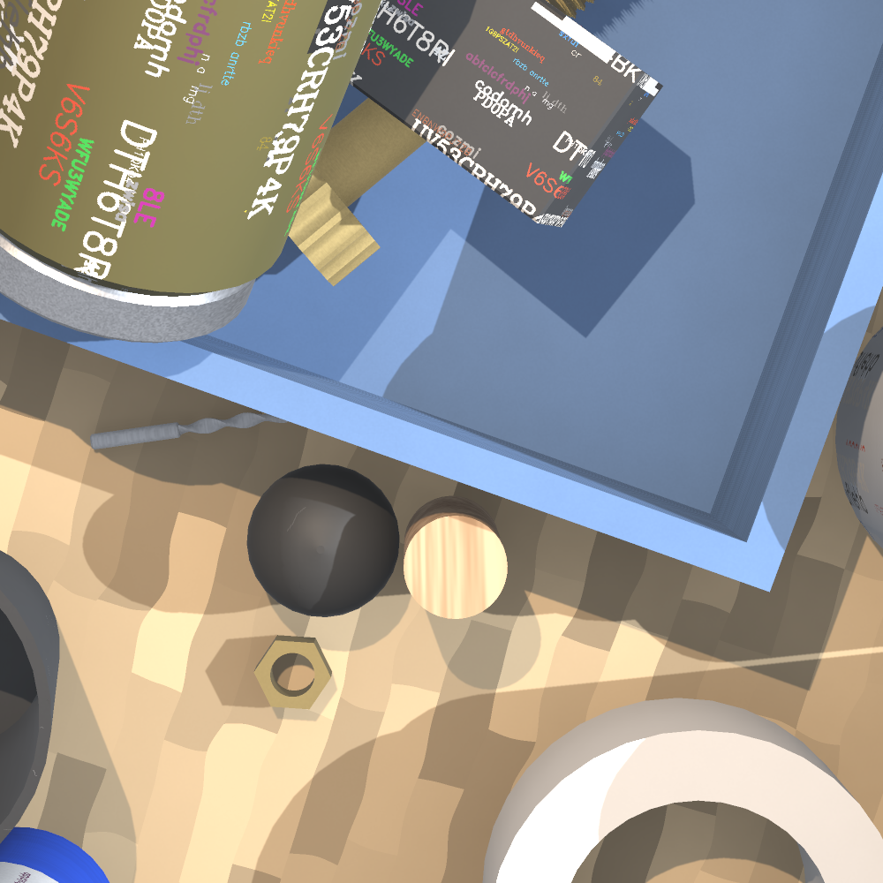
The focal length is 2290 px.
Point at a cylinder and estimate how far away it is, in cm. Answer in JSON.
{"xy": [454, 558], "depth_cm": 61.0}
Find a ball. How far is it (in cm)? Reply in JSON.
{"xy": [323, 540], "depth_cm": 62.2}
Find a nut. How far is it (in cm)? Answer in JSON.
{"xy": [285, 695], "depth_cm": 65.8}
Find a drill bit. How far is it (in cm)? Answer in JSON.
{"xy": [176, 430], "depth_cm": 65.8}
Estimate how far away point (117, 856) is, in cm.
67.1
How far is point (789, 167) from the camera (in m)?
0.656
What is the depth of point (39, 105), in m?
0.526
